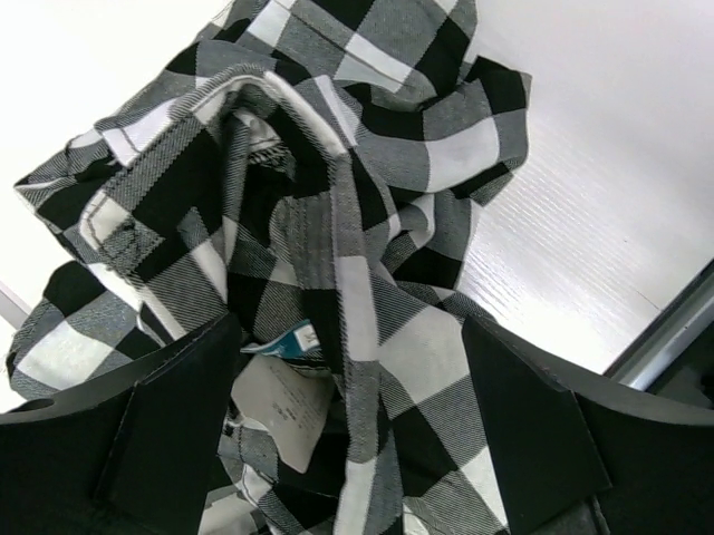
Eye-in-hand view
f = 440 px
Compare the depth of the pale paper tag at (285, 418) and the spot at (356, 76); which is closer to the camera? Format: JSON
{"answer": "pale paper tag at (285, 418)"}
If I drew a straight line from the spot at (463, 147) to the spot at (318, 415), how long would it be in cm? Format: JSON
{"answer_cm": 15.7}
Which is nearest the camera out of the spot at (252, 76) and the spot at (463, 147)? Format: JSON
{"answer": "spot at (252, 76)"}
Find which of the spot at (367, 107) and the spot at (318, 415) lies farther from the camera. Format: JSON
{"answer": "spot at (367, 107)"}
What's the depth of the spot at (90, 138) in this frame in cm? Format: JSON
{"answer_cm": 19.7}
